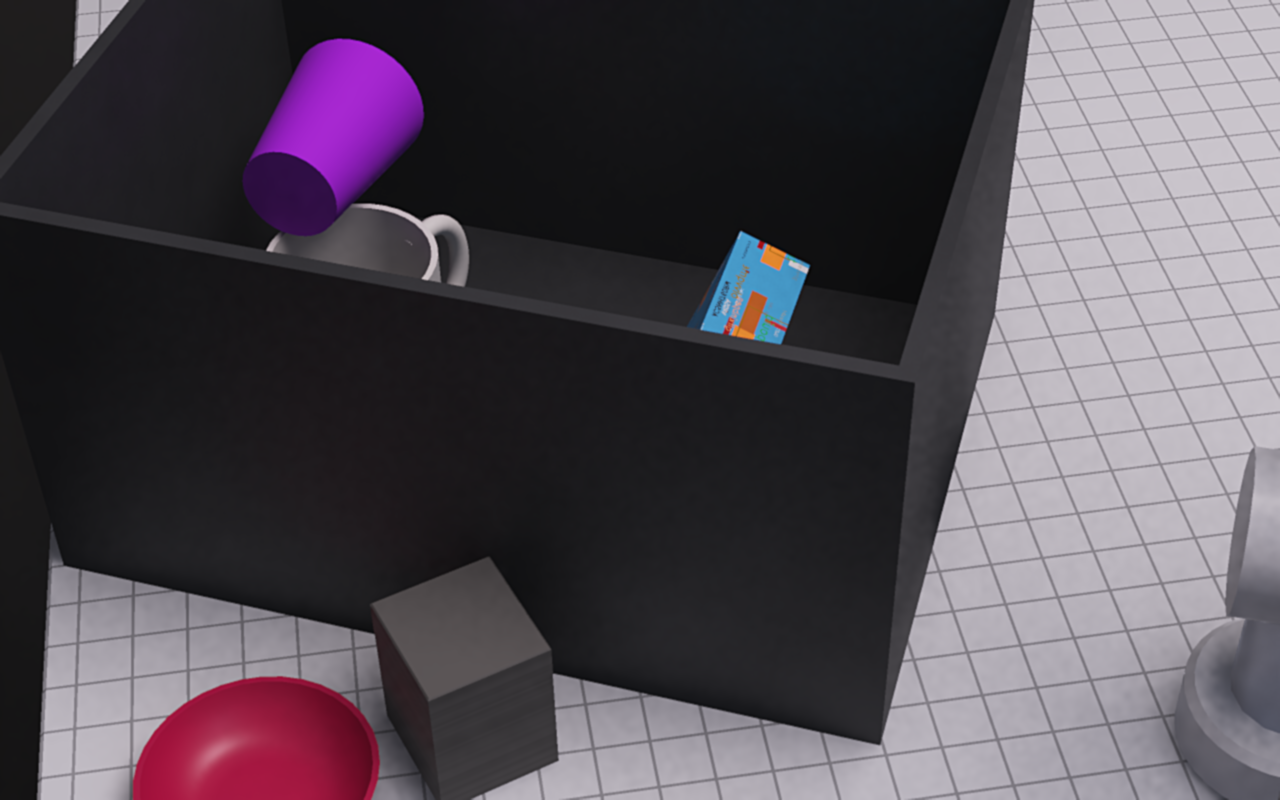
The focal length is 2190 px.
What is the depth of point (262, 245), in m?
1.20
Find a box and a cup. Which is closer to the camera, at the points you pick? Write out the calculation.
Box: pixel (466, 681), depth ≈ 90.1 cm
Cup: pixel (331, 136), depth ≈ 104.9 cm
Depths: 90.1 < 104.9
Answer: box
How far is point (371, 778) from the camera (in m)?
0.93
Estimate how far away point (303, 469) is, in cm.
95.5
